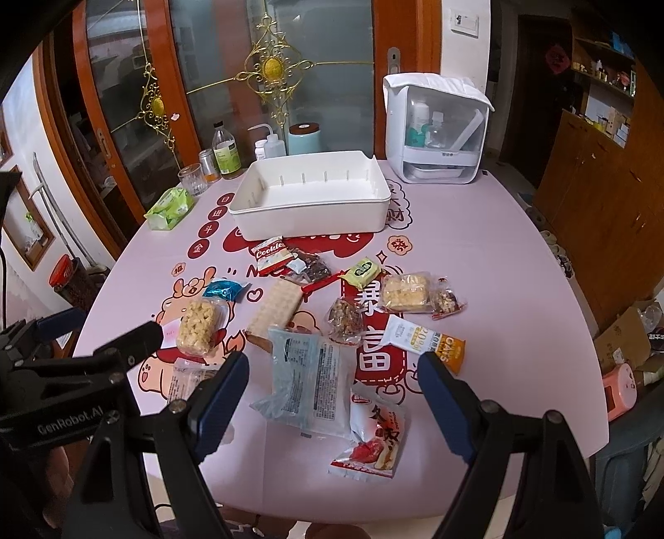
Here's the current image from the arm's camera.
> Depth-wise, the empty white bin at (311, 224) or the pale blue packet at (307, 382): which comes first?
It's the pale blue packet.
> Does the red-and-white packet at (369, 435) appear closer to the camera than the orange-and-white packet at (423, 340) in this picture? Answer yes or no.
Yes
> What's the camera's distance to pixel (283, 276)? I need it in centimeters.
43.6 centimeters.
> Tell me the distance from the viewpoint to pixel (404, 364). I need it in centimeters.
It's 33.8 centimeters away.
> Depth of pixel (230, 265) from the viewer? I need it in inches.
About 18.9 inches from the camera.
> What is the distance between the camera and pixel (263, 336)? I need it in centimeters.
Pixel (263, 336) sits about 36.3 centimeters away.
